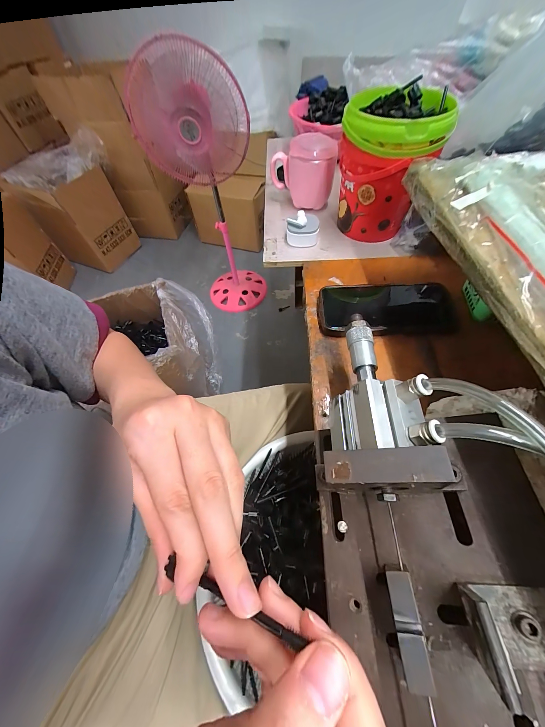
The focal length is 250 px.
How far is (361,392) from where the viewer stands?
191mm

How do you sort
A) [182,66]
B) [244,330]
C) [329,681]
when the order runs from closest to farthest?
1. [329,681]
2. [182,66]
3. [244,330]

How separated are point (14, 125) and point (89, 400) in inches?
87.32

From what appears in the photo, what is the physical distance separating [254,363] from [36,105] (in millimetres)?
1910

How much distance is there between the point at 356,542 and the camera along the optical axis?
0.195 metres

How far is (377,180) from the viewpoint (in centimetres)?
33.7

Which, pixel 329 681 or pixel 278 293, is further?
pixel 278 293

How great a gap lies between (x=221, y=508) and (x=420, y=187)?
12.84 inches

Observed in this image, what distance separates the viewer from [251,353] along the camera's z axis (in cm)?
119.2

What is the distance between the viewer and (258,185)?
1308mm

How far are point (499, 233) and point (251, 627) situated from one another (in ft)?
0.943

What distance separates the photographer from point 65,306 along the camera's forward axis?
0.776 feet

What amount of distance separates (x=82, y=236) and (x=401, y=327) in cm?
174.9

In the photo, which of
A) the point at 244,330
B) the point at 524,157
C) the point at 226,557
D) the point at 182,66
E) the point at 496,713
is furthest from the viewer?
the point at 244,330

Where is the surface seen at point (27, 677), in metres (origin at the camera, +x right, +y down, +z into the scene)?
(-0.158, 0.202, 0.164)

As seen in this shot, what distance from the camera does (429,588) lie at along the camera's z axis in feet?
0.554

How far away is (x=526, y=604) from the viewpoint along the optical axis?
0.148 m

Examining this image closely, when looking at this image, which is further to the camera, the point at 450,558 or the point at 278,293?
the point at 278,293

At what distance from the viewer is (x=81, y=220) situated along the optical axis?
4.679 ft

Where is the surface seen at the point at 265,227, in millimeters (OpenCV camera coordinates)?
(-13, -259, 484)

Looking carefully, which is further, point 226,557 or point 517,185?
point 517,185

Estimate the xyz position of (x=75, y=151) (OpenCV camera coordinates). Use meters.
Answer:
(-1.009, -1.084, 1.300)

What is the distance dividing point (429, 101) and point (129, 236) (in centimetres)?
169.4
